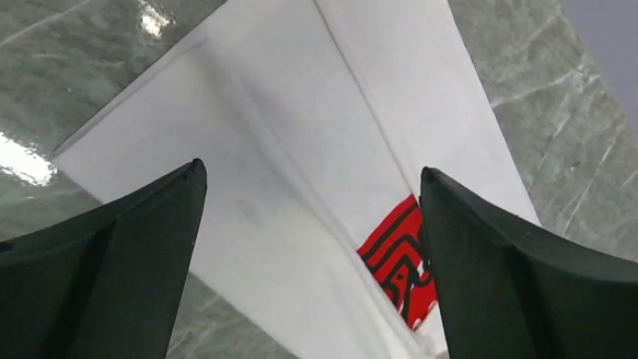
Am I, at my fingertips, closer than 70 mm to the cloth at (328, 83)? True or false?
false
